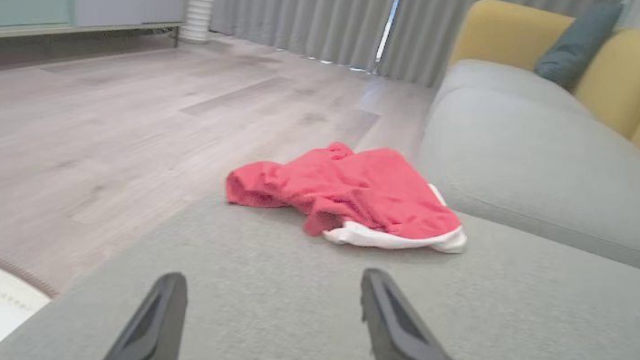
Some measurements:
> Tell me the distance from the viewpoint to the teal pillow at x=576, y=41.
2.34 meters
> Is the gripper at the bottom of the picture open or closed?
The gripper is open.
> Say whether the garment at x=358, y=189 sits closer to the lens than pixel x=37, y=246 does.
yes
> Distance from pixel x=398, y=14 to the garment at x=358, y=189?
3.61 meters
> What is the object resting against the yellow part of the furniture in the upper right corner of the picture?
It is a dark teal cushion.
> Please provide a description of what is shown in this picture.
The picture shows a crumpled red and white cloth item on a grey upholstered surface in front of two dark gripper fingers, with a grey and yellow sofa, a wooden floor and grey curtains in the background.
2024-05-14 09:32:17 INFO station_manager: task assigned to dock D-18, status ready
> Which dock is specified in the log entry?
Dock D-18.
